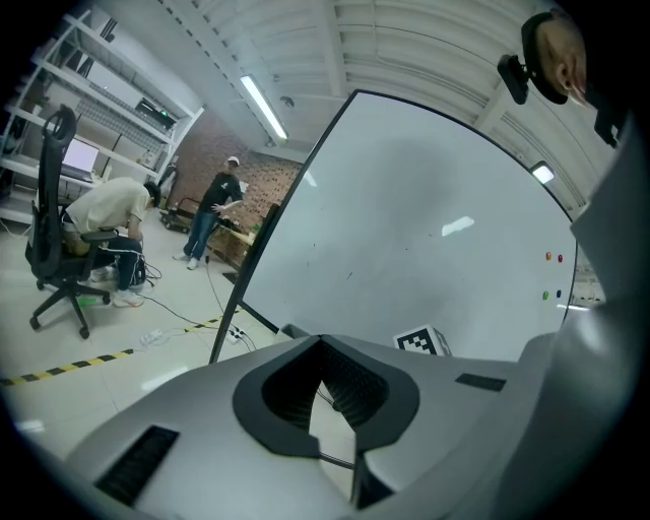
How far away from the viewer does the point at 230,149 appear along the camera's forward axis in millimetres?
3145

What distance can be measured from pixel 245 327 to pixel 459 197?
1957 mm

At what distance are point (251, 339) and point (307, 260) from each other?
146.6 cm

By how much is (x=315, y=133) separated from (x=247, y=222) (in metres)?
2.15

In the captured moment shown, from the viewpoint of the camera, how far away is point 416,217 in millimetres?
348

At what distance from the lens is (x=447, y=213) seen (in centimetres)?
32.9

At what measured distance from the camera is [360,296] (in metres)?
0.37

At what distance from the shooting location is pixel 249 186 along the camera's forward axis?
2.95 meters

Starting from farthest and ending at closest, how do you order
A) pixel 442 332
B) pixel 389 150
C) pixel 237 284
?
pixel 237 284, pixel 389 150, pixel 442 332

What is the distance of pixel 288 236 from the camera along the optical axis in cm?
42.7

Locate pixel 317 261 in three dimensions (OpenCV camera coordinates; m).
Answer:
(-0.014, 0.010, 0.403)

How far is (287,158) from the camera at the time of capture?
2767 mm

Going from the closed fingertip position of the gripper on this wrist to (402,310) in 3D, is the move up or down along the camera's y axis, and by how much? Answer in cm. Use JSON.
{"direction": "down", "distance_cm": 7.7}

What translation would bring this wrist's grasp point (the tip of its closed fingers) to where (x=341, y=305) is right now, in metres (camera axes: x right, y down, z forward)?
(0.041, 0.068, 0.270)

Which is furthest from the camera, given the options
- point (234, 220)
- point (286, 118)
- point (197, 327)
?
point (234, 220)

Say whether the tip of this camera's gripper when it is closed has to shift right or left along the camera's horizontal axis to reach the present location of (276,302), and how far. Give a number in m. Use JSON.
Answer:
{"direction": "left", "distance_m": 0.140}

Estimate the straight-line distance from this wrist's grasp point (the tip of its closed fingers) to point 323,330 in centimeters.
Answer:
31.0

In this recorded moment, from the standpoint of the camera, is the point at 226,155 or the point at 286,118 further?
the point at 226,155

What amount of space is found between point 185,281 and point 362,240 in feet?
7.30

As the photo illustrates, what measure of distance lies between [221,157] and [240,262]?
295.8 centimetres

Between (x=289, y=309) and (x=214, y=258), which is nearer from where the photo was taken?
(x=289, y=309)

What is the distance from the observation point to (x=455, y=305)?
1.020 feet

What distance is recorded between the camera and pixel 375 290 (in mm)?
363

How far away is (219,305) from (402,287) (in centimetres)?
196.0

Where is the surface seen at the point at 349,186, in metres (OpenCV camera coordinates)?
(0.075, -0.197, 0.395)

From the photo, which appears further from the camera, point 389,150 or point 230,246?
point 230,246

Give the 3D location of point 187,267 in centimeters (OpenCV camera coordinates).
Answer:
(-202.4, 14.9, 185.5)
